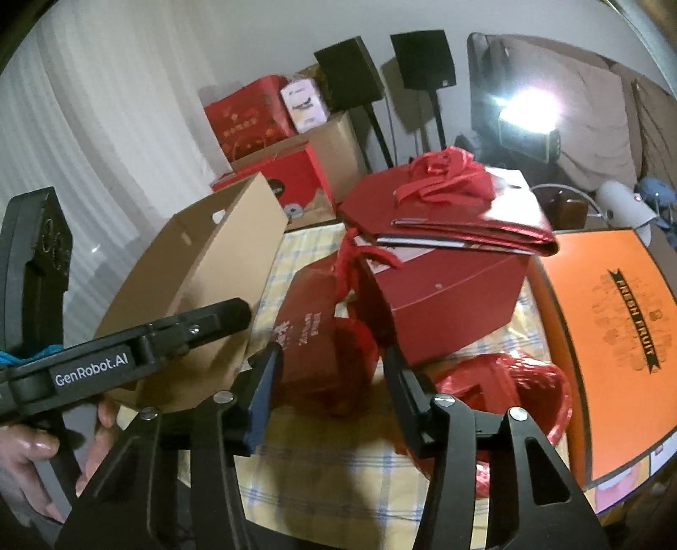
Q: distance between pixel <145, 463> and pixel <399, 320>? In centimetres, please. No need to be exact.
roughly 15cm

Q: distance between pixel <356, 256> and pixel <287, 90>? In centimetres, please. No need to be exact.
roughly 69cm

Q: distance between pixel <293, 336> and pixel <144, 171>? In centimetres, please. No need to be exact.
roughly 52cm

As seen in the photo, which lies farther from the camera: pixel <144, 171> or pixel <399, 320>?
pixel <144, 171>

